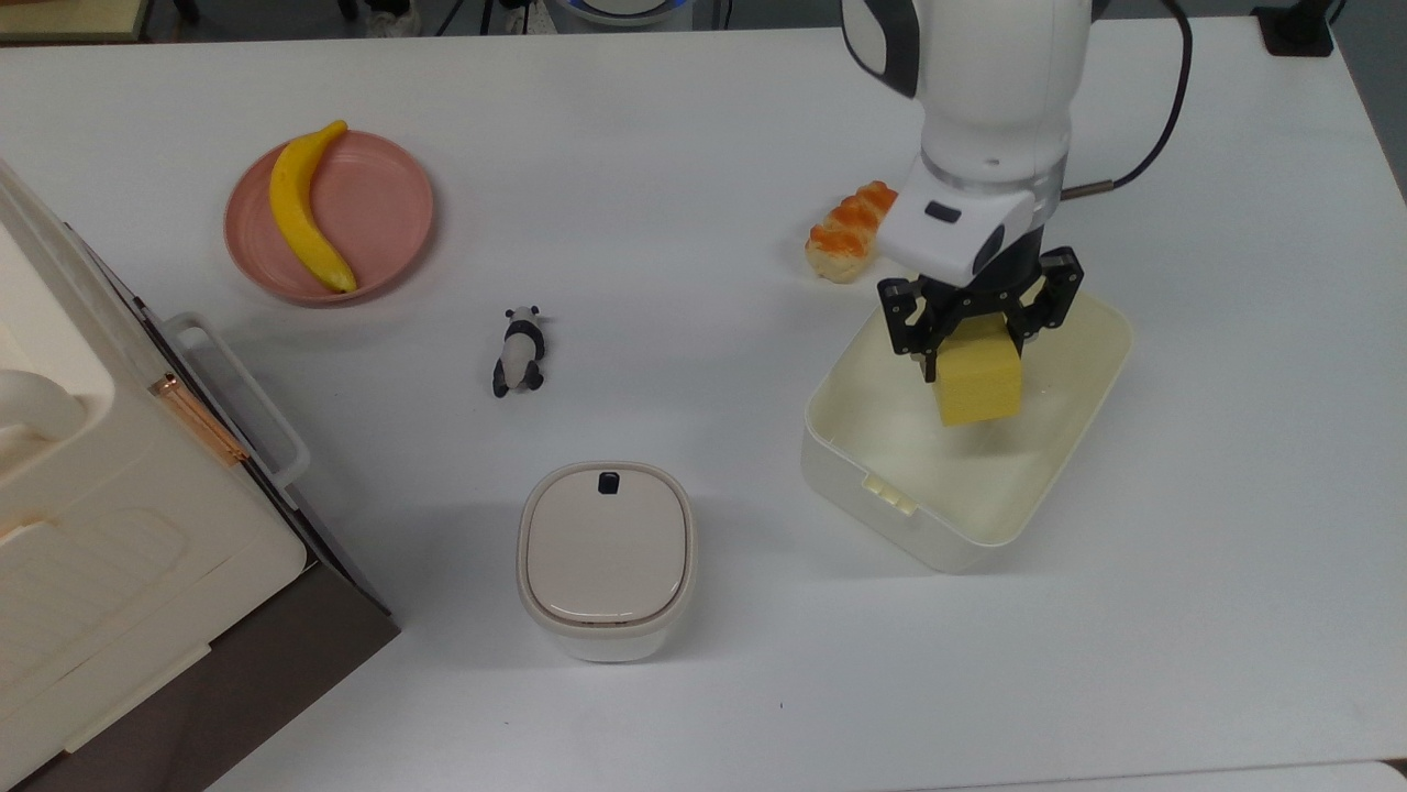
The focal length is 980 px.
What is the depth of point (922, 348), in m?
0.739
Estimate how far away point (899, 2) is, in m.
0.559
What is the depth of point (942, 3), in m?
0.517
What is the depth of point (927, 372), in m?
0.768
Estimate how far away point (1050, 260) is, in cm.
69.7
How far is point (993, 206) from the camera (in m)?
0.581
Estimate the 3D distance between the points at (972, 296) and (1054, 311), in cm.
7.5
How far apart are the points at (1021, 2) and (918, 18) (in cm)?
7.4
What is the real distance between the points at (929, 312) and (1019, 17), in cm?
27.1
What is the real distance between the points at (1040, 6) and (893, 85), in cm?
11.9
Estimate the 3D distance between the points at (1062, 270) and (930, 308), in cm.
9.6
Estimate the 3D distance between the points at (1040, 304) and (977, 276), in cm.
11.5
